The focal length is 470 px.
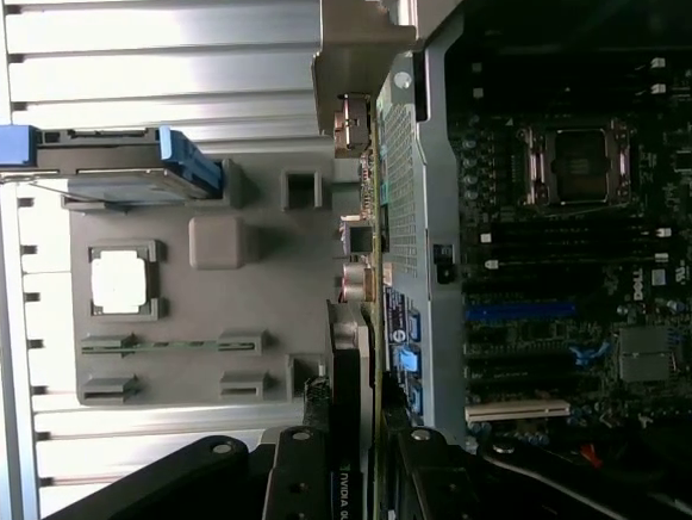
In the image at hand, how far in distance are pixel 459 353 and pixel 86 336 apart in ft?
0.99

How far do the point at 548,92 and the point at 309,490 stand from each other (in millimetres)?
388

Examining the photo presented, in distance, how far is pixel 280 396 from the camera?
1.248ft

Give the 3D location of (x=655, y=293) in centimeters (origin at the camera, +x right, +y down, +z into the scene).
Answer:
(26.0, 2.8, 39.8)

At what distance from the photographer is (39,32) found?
14.75 inches

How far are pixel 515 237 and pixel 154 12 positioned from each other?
0.35 metres

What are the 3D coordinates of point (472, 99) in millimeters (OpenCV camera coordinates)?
(101, -129, 378)

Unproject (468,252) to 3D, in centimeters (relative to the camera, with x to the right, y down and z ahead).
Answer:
(9.9, -0.6, 38.4)

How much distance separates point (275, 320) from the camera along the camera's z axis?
38.7cm

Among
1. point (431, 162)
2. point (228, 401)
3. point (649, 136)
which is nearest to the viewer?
point (431, 162)

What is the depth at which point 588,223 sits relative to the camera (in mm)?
389

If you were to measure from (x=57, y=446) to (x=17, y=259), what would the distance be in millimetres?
161

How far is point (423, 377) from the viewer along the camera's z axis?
0.25 m

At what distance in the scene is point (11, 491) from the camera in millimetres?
384

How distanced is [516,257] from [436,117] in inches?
7.15

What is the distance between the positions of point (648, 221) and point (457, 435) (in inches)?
10.89

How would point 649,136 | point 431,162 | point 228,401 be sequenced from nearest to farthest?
1. point 431,162
2. point 228,401
3. point 649,136

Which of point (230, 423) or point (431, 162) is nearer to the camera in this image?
point (431, 162)

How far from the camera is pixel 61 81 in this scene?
1.236ft

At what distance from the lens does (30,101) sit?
37.6 centimetres

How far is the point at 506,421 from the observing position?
1.283 feet

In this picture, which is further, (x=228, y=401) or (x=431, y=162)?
(x=228, y=401)
